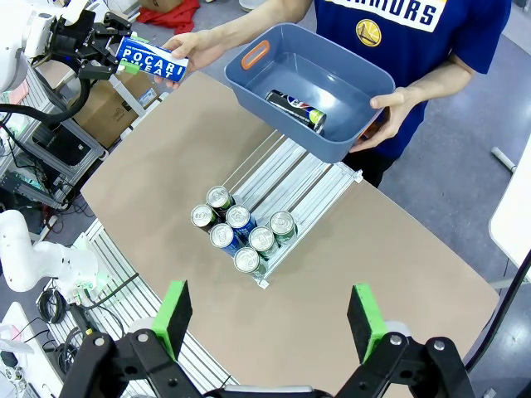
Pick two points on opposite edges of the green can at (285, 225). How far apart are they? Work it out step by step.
True span ≈ 4.7 cm
Edge pixels: (273, 232), (293, 222)
Apparent span = √((293 − 273)² + (232 − 222)²) = 22 px
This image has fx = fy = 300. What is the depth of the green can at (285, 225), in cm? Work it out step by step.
Distance from the camera = focal length × true span / apparent span = 300 × 4.7 / 22 = 64.1 cm
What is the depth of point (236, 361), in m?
0.661
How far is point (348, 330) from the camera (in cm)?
64.6
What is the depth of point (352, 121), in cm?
55.0
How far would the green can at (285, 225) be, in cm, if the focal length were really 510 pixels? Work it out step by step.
Distance from the camera = focal length × true span / apparent span = 510 × 4.7 / 22 = 109.0 cm
